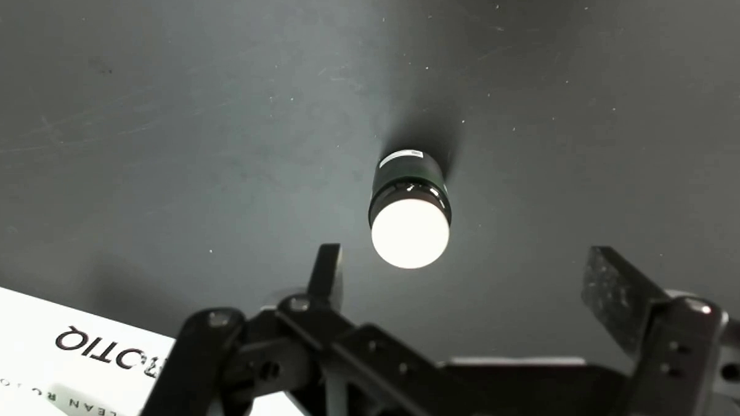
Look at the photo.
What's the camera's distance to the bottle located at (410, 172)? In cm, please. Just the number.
33.7
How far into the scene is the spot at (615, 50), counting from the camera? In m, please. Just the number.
0.364
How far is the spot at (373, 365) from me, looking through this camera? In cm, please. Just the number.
8.6
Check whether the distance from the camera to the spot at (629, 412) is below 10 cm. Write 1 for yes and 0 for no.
1
